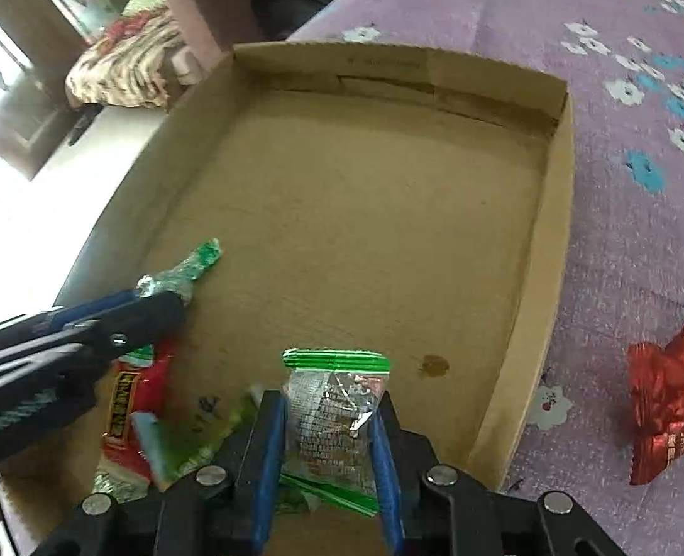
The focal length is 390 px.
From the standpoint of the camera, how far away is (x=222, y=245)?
0.19 meters

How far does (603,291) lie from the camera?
5.40 inches

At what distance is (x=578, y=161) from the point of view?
16.6 cm

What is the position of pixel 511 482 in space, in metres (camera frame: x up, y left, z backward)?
(-0.073, -0.063, -0.117)

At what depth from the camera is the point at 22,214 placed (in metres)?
1.79

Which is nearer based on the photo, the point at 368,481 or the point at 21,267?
the point at 368,481

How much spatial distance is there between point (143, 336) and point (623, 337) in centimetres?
18.9

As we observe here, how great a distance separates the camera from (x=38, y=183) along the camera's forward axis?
6.179 ft

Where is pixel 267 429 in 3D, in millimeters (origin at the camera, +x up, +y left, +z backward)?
(-39, 19, -94)

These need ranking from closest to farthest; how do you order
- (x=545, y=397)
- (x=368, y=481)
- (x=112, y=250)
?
(x=368, y=481) < (x=545, y=397) < (x=112, y=250)

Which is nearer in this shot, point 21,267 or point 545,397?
point 545,397

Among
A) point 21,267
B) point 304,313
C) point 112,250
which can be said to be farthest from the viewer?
point 21,267

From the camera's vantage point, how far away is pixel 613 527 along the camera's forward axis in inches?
3.78

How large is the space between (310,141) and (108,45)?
2165 millimetres

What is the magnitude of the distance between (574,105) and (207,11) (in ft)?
3.69

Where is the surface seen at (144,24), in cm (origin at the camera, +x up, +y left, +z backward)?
(131.8, 97.9, -148.3)

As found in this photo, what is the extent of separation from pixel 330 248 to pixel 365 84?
4.03 inches

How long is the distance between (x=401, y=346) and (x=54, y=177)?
2511mm

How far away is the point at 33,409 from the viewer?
0.07 metres

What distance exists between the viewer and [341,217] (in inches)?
6.93

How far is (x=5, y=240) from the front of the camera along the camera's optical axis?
5.707 ft

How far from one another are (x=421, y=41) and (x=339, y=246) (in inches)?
6.70

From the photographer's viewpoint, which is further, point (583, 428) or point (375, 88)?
point (375, 88)
